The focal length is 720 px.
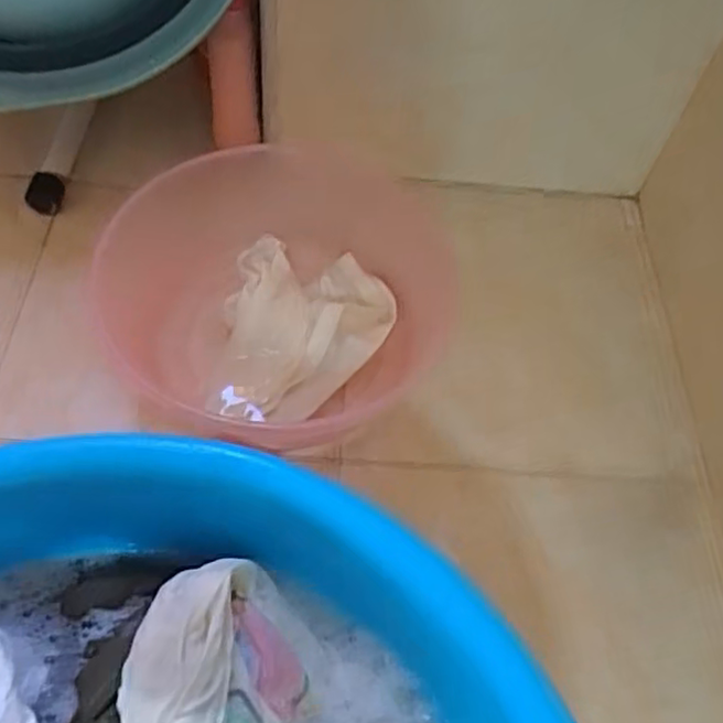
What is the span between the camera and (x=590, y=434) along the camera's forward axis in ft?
2.089

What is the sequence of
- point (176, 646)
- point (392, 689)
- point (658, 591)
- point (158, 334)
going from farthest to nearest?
point (158, 334)
point (658, 591)
point (392, 689)
point (176, 646)

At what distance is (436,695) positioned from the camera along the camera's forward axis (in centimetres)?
41.3

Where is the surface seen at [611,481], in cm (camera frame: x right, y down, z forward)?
(21.3, 10.2, 61.2)

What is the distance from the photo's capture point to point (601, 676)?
1.707 feet

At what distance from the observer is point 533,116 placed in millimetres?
805

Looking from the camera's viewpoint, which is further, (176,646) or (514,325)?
(514,325)

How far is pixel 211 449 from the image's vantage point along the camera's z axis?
1.352 feet

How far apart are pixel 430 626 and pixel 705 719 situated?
252 mm

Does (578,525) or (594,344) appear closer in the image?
(578,525)

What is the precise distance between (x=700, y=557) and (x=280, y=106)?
1.938 feet

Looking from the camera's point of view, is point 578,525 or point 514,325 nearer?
point 578,525

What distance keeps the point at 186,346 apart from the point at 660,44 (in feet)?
1.892

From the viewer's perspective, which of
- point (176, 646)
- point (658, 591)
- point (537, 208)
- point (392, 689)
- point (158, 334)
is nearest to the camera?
point (176, 646)

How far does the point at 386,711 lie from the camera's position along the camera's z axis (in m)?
0.415

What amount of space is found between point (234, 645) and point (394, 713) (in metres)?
0.104

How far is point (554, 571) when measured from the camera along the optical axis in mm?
565

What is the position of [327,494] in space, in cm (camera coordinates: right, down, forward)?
(-1.9, 7.5, 40.6)

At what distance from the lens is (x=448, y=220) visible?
0.755 metres

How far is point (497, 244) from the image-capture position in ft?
2.432

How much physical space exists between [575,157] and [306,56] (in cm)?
33.8

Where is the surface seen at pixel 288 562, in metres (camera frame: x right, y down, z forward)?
(-0.045, 0.123, 0.441)

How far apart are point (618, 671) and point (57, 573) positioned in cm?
39.5
